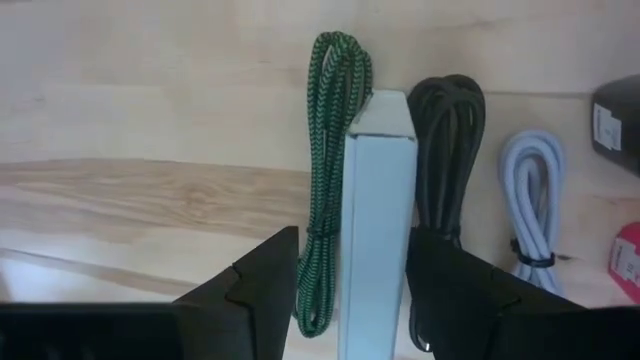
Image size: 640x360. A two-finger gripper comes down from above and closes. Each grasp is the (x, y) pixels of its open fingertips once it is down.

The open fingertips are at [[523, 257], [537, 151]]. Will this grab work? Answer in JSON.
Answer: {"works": false, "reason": "too_narrow"}

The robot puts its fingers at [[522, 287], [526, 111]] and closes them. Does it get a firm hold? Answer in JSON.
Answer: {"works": true}

